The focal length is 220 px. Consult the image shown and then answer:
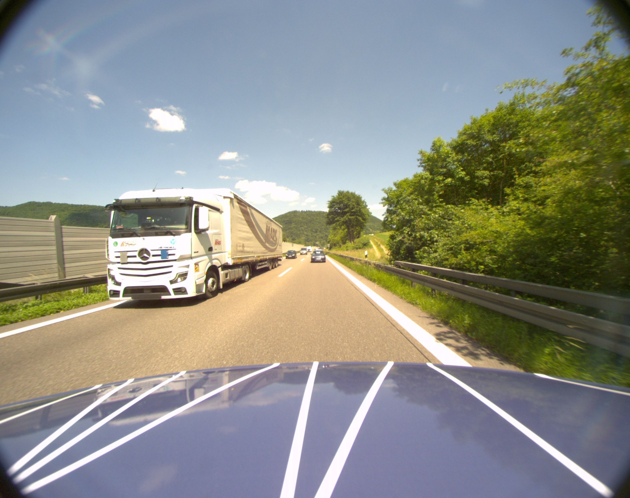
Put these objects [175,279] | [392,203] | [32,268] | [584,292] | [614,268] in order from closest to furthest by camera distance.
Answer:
1. [614,268]
2. [584,292]
3. [175,279]
4. [32,268]
5. [392,203]

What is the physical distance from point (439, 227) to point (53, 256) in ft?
47.8

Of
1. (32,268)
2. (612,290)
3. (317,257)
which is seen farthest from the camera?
(317,257)

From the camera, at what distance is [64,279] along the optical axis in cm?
839

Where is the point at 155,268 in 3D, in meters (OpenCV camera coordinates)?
(-4.51, 0.46, 6.21)

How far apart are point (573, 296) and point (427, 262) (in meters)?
5.07

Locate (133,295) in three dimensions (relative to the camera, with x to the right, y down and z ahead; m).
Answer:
(-5.16, 1.24, 6.23)

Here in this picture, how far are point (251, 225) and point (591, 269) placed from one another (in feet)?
37.7

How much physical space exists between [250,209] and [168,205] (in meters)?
5.46

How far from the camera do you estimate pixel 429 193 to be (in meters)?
15.3

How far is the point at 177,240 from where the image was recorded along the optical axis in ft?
20.2

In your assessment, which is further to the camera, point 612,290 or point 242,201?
point 242,201

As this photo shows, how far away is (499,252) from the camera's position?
578 centimetres

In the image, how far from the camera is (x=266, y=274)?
1534 centimetres

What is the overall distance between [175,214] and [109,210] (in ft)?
6.02

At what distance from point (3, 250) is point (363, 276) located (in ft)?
43.6

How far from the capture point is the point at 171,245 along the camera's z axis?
20.1 ft

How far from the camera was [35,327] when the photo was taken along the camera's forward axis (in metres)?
5.25

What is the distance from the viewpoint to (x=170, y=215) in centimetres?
784

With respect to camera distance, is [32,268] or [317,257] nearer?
[32,268]

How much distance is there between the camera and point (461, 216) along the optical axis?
7089 mm

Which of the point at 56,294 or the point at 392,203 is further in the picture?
the point at 392,203

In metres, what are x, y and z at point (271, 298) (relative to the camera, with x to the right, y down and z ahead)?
(-1.56, 1.63, 7.66)
